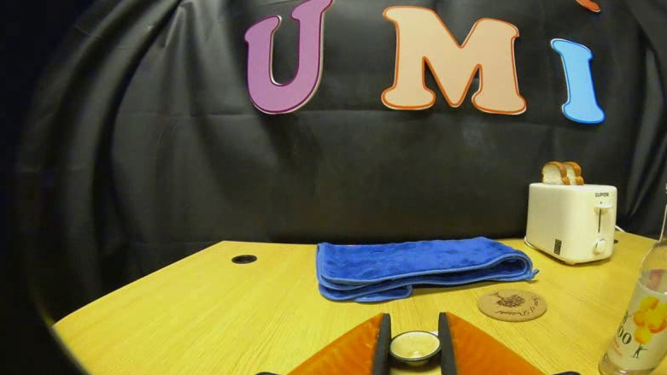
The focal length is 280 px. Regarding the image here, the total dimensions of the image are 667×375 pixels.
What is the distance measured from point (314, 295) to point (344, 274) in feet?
0.18

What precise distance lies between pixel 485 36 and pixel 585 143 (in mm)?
403

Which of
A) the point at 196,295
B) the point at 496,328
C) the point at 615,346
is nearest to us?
the point at 615,346

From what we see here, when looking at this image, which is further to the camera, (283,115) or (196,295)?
(283,115)

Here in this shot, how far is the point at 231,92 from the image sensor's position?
62.7 centimetres

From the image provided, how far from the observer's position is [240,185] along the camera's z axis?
0.66 meters

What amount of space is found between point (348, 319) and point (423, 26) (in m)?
0.68

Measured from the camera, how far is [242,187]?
2.149ft

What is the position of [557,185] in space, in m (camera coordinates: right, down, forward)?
(0.393, -0.008, 0.367)

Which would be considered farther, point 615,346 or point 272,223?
point 272,223

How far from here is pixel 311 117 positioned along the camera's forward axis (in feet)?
2.00

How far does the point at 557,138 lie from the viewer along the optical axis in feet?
1.56

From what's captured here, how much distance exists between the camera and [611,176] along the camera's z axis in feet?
1.41

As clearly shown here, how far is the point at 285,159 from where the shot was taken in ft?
2.08

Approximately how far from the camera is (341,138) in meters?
0.60

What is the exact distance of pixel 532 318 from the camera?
0.20 meters

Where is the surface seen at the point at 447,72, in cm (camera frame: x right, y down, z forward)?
(23.9, -30.2, 52.7)

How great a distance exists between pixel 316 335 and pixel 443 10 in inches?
31.01

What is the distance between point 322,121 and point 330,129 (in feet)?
0.09

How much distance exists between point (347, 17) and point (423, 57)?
0.23 m

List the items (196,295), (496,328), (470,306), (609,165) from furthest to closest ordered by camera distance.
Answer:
1. (609,165)
2. (196,295)
3. (470,306)
4. (496,328)

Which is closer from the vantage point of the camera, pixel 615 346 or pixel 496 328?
pixel 615 346

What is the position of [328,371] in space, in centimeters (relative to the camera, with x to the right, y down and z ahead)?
(-0.8, 7.9, 8.4)
